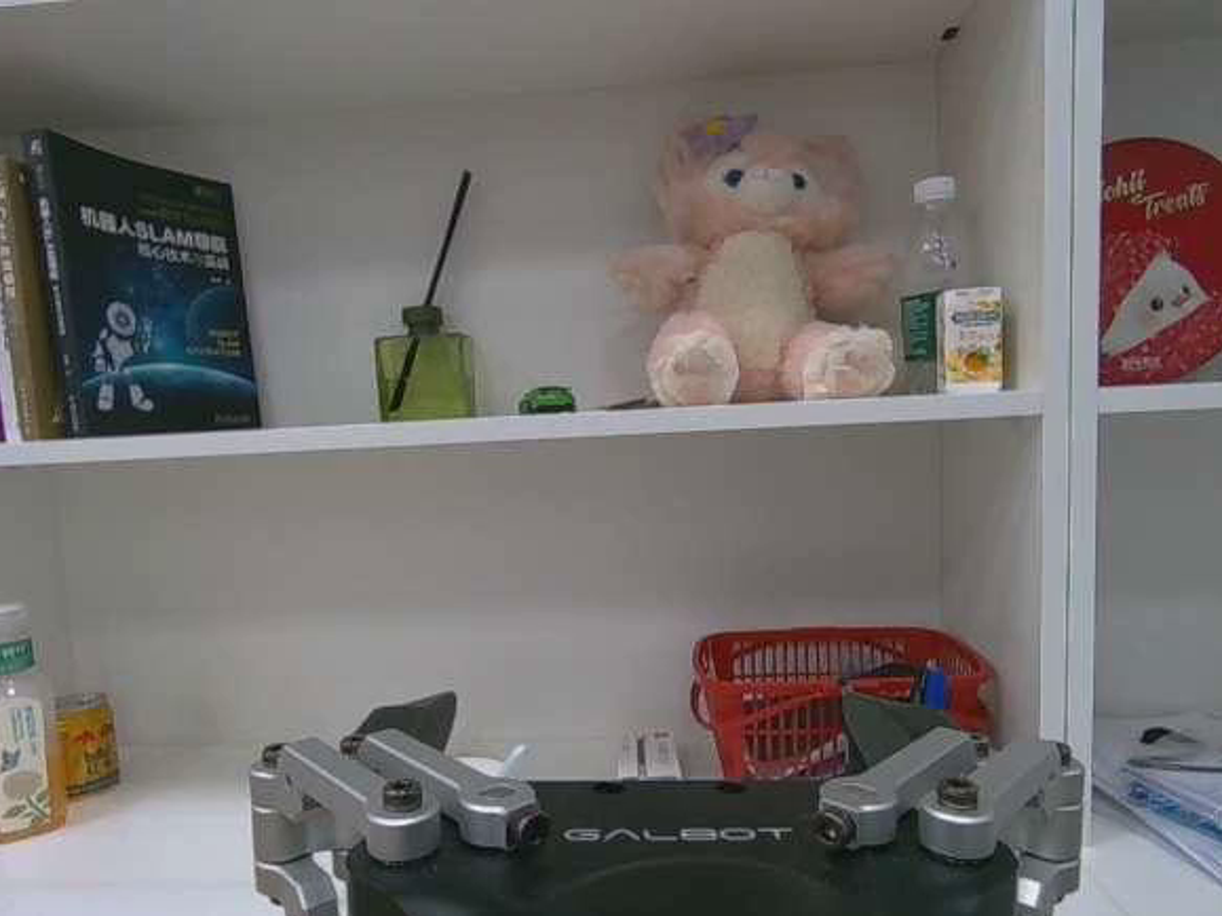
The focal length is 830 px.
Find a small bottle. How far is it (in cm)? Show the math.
Pixel: (22, 779)
Edge pixels: (4, 606), (27, 835)
Size in the image = sqrt((27 - 4)^2 + (835 - 606)^2) = 230 px
True size ≈ 20.5 cm
Distance = focal length * true size / size in the image = 830 * 20.5 / 230 = 74.0 cm
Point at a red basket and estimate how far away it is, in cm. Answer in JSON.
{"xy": [786, 695], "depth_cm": 69.2}
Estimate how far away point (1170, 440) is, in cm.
82.0
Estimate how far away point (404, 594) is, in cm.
90.2
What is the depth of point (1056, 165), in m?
0.57
